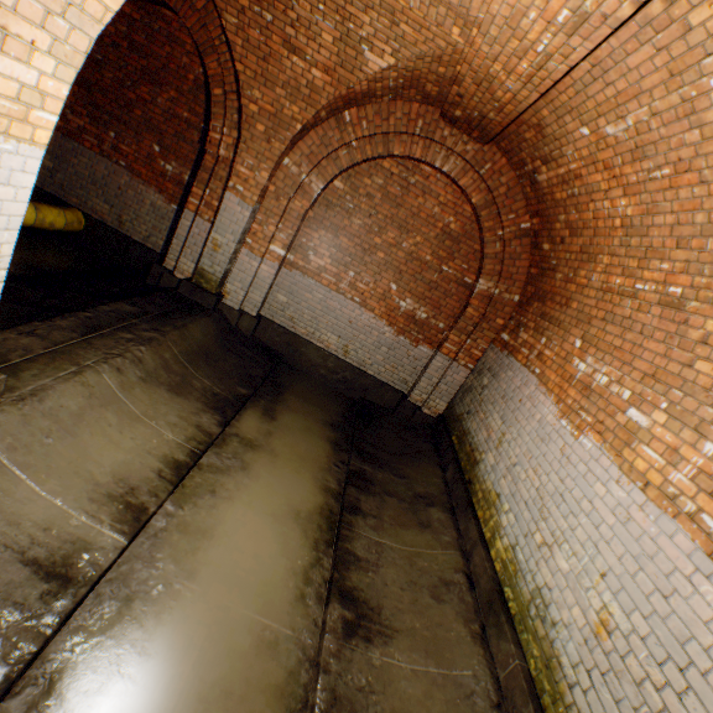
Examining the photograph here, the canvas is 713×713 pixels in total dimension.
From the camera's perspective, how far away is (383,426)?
6.89m

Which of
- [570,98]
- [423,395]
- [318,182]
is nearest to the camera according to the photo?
[570,98]

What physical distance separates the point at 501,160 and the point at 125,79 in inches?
250

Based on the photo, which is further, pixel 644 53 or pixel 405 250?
pixel 405 250

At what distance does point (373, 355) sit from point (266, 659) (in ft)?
17.4

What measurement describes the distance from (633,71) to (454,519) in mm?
4553

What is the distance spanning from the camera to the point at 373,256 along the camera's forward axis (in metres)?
7.02

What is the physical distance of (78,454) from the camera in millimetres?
3240

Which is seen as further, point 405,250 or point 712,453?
point 405,250

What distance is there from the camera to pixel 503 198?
6186mm

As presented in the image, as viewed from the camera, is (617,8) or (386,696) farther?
(386,696)

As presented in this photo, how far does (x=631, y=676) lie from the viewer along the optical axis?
2.33m

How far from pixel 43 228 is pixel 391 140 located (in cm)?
594

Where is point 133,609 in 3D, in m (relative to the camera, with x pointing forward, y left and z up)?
(2.67, 1.51, -1.71)

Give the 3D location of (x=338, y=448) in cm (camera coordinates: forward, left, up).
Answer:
(582, 27, -136)

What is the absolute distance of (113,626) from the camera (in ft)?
8.28

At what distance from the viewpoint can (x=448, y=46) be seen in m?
4.06

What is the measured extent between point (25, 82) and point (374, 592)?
433 cm

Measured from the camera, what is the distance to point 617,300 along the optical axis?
3951 mm

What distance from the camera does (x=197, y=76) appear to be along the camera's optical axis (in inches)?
262

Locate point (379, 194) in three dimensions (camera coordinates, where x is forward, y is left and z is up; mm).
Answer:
(6721, -386, 2724)

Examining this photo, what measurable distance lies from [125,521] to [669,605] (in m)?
3.72

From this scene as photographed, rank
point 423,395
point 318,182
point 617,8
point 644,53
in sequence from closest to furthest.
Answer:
point 617,8 → point 644,53 → point 318,182 → point 423,395
